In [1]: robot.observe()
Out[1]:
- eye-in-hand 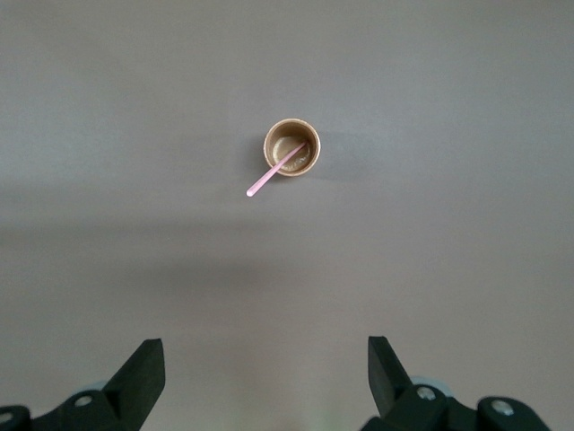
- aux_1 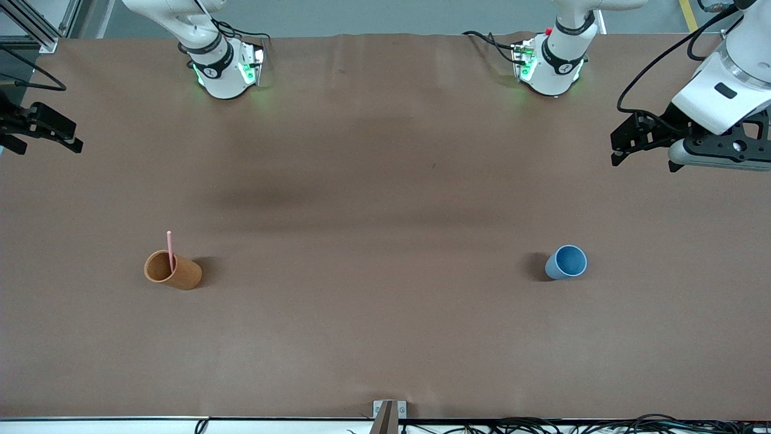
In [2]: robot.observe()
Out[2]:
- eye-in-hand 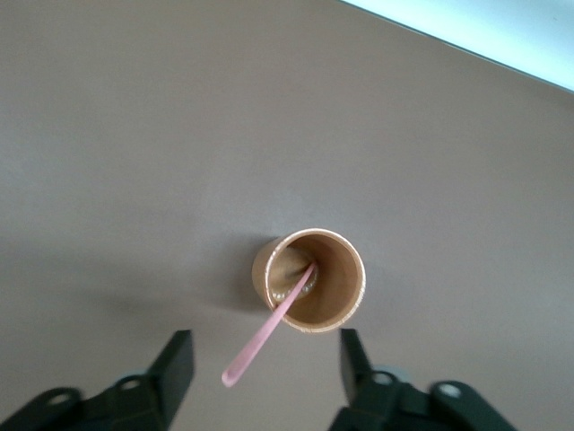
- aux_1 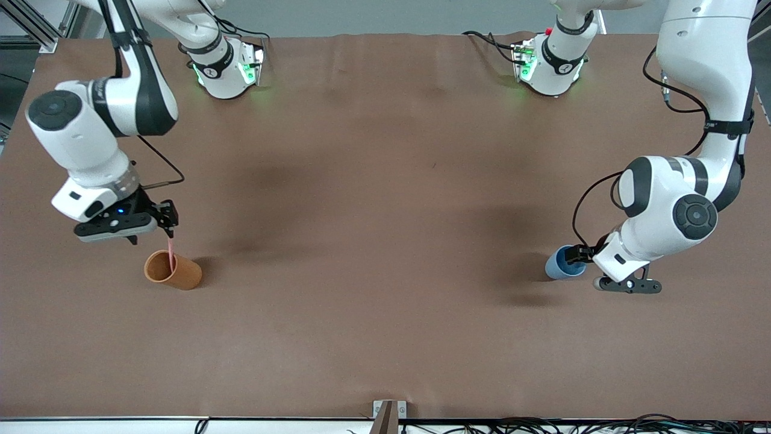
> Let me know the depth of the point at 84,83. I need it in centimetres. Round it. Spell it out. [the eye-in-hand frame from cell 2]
thirty-six centimetres
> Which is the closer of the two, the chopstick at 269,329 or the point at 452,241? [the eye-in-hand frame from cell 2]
the chopstick at 269,329
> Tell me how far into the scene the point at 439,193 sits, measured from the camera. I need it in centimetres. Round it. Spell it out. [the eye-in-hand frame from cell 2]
forty-two centimetres
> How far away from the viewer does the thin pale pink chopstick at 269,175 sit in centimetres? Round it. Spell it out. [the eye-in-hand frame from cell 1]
forty-nine centimetres
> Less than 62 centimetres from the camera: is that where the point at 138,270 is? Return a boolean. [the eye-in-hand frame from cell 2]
true
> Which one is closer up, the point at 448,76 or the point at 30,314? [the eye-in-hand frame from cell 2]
the point at 30,314
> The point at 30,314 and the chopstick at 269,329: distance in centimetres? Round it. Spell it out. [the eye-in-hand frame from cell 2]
twenty-six centimetres
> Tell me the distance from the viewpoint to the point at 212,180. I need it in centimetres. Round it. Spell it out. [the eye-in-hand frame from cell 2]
thirty-seven centimetres
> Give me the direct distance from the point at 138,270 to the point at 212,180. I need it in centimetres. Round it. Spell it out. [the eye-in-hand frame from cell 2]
twelve centimetres
